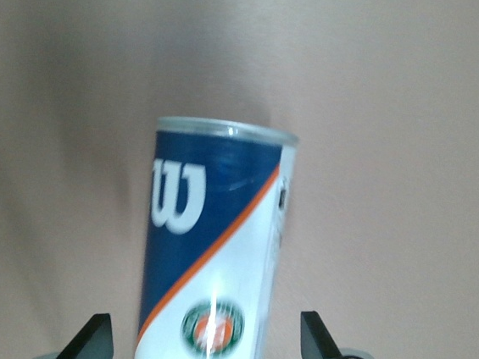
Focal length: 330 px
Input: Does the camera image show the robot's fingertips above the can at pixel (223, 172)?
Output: no
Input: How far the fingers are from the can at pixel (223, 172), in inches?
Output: 2.9 in
